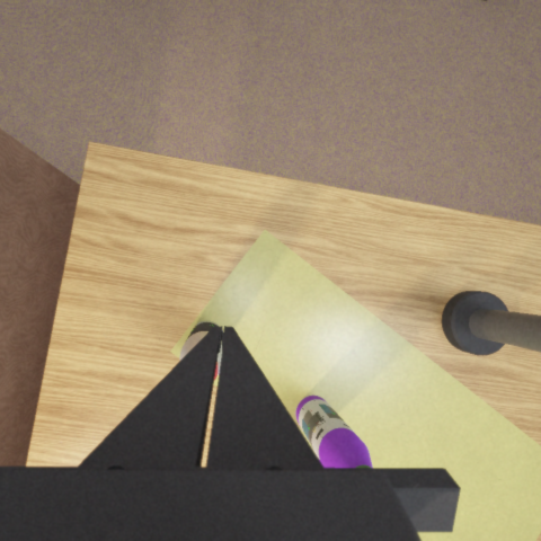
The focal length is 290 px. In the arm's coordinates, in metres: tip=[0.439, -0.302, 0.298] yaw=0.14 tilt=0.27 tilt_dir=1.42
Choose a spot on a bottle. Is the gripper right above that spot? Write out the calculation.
Bottle: at (330, 435)
Where the gripper would land: (220, 302)
Offset right in the image ≈ 0.115 m
Offset up in the image ≈ -0.132 m
Image right, in the arm's axes = (cos(yaw), sin(yaw)) = (cos(0.14), sin(0.14)) = (0.990, 0.140)
Image up, in the arm's axes = (-sin(yaw), cos(yaw)) = (-0.140, 0.990)
Move = offset right × image right + offset up × image up = 0.115 × (0.990, 0.140) + (-0.132) × (-0.140, 0.990) = (0.132, -0.115) m
Goal = tip + move = (0.439, -0.302) + (0.132, -0.115) = (0.571, -0.417) m
Distance to move = √(0.132² + (-0.115)²) = 0.175 m
Lined up (within 0.02 m)? 0.175 ≥ 0.02, so no
